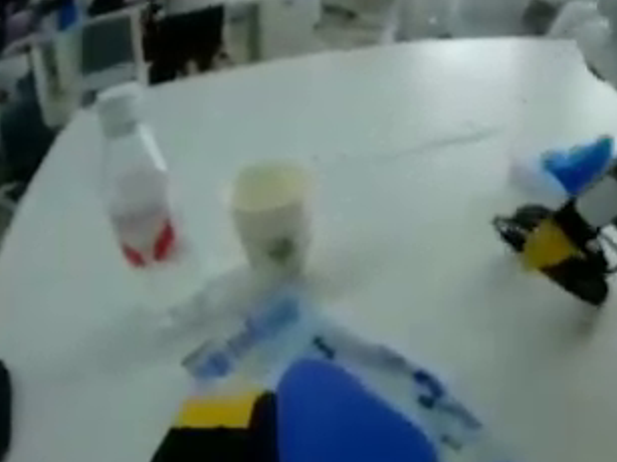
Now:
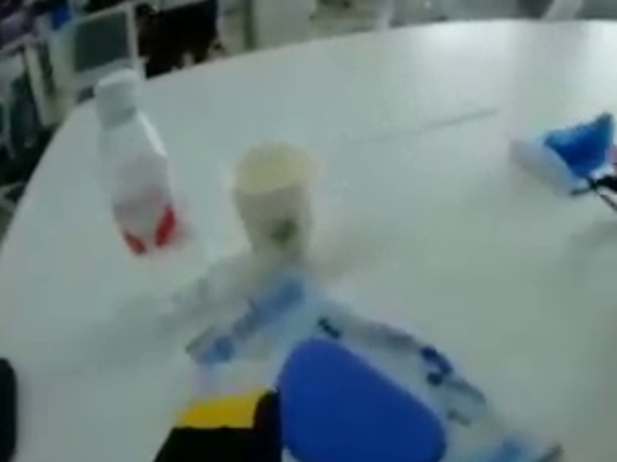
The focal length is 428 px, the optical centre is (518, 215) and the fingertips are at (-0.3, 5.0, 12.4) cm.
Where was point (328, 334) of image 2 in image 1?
[323, 353]
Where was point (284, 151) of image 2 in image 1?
[282, 169]
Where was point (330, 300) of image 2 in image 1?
[325, 319]
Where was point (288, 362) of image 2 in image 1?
[283, 379]
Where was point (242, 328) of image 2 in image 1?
[237, 345]
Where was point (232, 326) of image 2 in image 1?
[227, 343]
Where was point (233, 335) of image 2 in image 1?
[228, 352]
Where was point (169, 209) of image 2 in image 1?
[168, 224]
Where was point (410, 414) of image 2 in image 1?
[402, 435]
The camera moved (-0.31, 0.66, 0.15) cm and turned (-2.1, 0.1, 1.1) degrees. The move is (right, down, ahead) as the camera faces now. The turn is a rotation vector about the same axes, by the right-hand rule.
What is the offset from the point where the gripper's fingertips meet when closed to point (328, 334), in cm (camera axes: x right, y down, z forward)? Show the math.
In image 1: (323, 353)
Lens distortion: too large to triangulate
Estimated depth ≈ 24.5 cm
Right of the camera ≈ -12.1 cm
Down from the camera ≈ 7.5 cm
From the fingertips = (right, down, depth) - fingertips = (-12.1, 7.5, 24.5) - (-0.3, 5.0, 12.4) = (-11.8, 2.5, 12.1) cm
Between the fingers? no
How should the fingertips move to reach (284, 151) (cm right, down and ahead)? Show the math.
In image 1: (282, 169)
Lens distortion: too large to triangulate
Estimated depth ≈ 28.8 cm
Right of the camera ≈ -17.8 cm
Down from the camera ≈ -4.9 cm
From the fingertips = (right, down, depth) - fingertips = (-17.8, -4.9, 28.8) - (-0.3, 5.0, 12.4) = (-17.5, -9.9, 16.4) cm
Between the fingers? no
